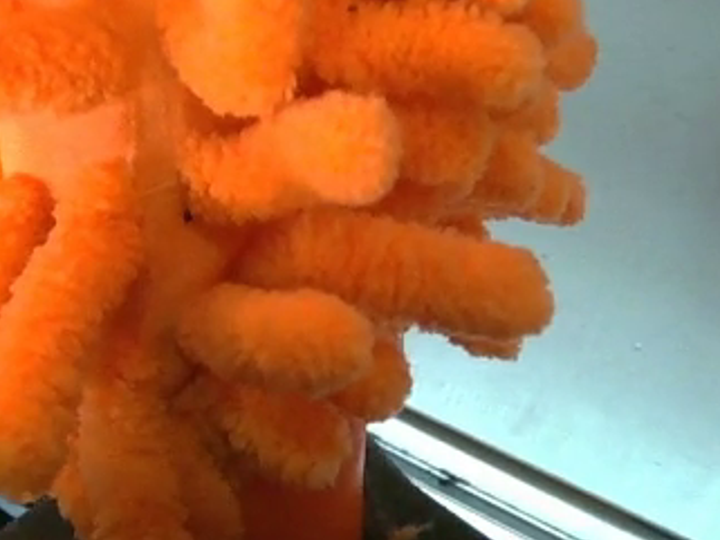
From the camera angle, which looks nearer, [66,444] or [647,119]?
[66,444]

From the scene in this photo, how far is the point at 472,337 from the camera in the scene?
8.6 cm

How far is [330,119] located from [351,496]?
0.134 ft

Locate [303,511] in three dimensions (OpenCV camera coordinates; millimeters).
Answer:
(-6, 24, 87)

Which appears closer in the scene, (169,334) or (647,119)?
(169,334)

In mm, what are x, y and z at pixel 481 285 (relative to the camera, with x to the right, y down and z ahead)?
(11, 2, 82)

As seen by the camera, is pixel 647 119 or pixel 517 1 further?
pixel 647 119

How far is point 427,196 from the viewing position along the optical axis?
0.09 m

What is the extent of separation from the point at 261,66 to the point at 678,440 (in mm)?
258

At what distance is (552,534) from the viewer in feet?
1.01

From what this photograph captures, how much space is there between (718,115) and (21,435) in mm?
270

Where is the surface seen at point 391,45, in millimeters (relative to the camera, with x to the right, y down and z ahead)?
(2, -19, 78)

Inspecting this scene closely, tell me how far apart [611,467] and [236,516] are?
0.24 m

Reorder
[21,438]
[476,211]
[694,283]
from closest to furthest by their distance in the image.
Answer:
1. [21,438]
2. [476,211]
3. [694,283]

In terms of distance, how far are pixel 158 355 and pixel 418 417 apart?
256 mm

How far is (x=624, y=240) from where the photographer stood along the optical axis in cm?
30.0

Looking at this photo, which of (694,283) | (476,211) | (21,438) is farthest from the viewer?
(694,283)

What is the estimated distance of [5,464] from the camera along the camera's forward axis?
6.4 cm

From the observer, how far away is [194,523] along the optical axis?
0.262ft

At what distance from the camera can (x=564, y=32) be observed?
0.10 m

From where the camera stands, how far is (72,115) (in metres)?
0.07

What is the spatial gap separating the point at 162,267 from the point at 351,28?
26 millimetres

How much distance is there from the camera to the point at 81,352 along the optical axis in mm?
69
